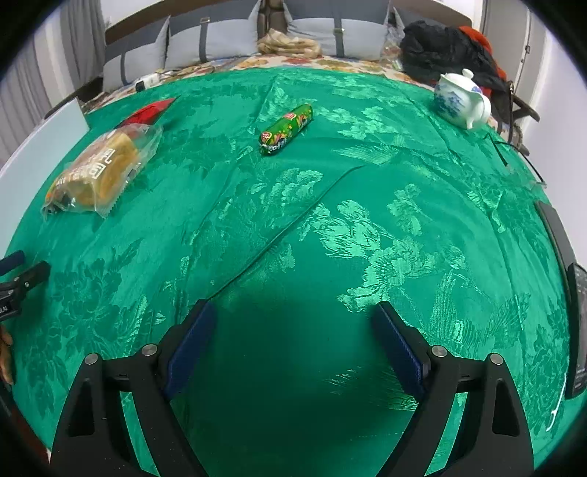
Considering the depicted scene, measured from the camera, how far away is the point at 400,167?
0.192m

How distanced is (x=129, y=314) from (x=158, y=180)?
0.433 feet

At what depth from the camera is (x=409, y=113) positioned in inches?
10.88

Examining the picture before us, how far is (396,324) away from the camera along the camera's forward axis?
0.089 metres

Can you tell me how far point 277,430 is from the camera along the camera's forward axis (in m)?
0.085

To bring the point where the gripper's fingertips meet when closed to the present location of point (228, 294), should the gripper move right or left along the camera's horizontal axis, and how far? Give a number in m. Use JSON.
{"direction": "left", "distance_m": 0.037}

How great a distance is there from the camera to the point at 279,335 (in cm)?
11.4

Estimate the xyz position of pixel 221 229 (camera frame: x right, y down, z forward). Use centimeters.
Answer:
(-4.8, -1.0, 15.3)

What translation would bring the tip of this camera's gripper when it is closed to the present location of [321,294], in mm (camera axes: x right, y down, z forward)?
(17, -7, -2)

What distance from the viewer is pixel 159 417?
1.56 inches

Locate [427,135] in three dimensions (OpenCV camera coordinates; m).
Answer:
(0.183, -0.144, 0.238)

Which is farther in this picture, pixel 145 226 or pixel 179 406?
pixel 145 226

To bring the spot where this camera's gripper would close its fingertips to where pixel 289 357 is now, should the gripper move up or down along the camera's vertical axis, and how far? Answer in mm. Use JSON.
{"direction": "down", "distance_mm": 23}

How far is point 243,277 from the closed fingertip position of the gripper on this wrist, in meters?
0.033

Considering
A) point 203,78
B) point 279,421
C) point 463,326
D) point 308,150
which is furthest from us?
point 203,78

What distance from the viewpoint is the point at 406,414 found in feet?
0.277

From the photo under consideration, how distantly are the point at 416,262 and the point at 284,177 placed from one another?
12.0 cm

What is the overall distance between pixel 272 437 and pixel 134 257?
0.149 metres

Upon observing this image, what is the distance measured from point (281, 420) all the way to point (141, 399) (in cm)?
7.3

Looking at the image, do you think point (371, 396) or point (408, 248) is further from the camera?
point (408, 248)

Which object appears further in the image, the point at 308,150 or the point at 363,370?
the point at 308,150

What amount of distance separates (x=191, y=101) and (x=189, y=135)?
5.79 inches

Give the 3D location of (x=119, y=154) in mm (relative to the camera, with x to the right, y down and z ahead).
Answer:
(-162, -84, 159)

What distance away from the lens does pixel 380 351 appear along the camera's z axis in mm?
107

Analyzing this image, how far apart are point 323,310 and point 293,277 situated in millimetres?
27

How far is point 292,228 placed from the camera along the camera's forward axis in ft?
0.502

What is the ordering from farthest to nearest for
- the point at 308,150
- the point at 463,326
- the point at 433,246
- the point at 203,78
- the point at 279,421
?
the point at 203,78, the point at 308,150, the point at 433,246, the point at 463,326, the point at 279,421
